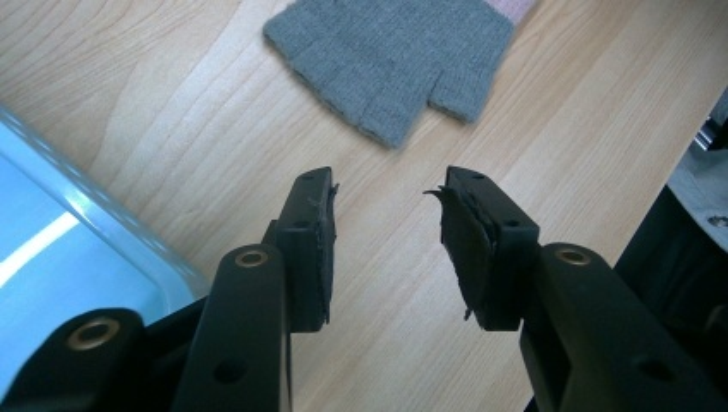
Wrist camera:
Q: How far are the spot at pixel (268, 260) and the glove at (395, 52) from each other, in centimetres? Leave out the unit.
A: 15.8
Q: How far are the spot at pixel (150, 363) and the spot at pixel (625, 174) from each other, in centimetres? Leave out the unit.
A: 25.8
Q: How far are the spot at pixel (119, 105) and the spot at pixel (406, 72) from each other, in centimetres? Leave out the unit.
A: 14.2
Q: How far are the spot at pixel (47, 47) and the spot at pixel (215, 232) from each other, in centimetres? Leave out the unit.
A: 11.7
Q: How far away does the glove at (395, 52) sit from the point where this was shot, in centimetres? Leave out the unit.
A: 19.8
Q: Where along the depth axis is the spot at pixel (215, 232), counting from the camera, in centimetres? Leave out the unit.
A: 17.4
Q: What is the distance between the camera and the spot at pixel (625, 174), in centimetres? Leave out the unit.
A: 22.5
